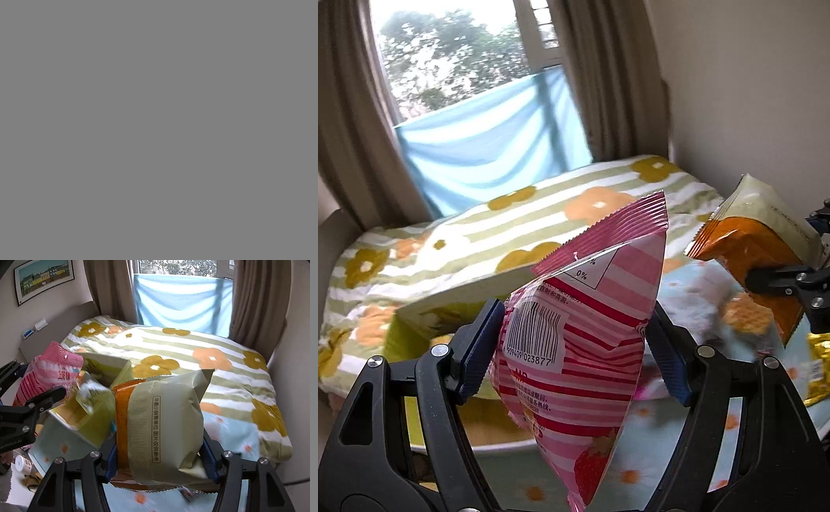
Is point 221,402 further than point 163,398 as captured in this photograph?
Yes

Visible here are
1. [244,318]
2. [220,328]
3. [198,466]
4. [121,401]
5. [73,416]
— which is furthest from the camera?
[220,328]

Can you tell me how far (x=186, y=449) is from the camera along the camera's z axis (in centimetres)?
7.7

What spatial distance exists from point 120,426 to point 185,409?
0.163ft

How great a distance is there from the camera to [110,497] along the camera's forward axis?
0.713ft

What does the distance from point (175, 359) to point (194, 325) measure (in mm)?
741

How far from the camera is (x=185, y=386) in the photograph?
96 mm

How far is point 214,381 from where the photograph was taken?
2.315 feet

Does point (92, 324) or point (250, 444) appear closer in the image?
point (250, 444)

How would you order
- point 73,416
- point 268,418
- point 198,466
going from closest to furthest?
point 198,466 → point 73,416 → point 268,418

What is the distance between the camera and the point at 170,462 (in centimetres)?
7.3

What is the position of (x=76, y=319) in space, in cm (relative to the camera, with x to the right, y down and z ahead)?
(-89.3, -77.3, 115.7)

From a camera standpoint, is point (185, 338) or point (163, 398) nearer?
point (163, 398)

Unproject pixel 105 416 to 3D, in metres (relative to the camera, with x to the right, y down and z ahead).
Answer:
(-0.123, 0.075, 0.304)

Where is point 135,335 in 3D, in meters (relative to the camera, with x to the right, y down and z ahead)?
(-0.171, -0.449, 1.098)

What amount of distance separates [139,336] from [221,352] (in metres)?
0.69

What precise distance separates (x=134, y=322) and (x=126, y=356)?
2.681ft

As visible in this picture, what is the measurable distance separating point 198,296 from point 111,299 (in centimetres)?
98.9

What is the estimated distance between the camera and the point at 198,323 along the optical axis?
1269 millimetres

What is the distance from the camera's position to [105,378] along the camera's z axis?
1.555 ft

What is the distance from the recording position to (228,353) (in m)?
0.86

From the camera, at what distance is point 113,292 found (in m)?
1.21

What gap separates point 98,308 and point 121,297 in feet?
1.17
